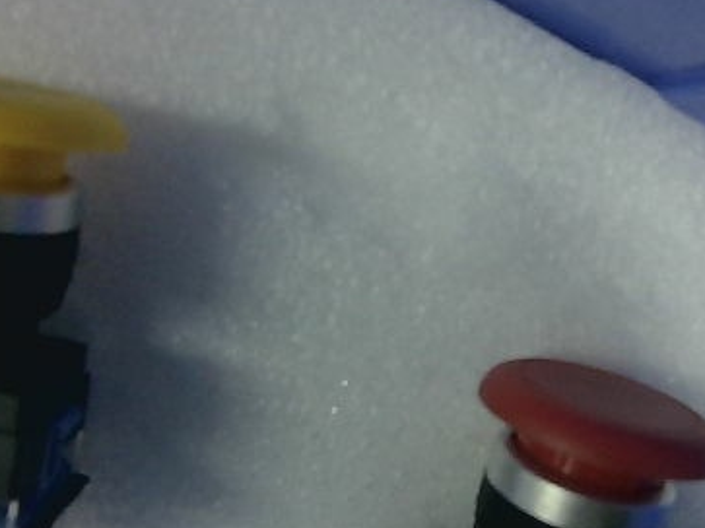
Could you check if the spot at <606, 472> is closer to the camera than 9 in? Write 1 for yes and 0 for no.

1

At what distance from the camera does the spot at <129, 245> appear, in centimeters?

15.8 cm

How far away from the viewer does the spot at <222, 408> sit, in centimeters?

16.2 cm

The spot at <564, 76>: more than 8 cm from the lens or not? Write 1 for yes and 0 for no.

1

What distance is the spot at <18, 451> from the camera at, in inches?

5.0 in

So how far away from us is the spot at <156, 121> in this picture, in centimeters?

15.5 cm

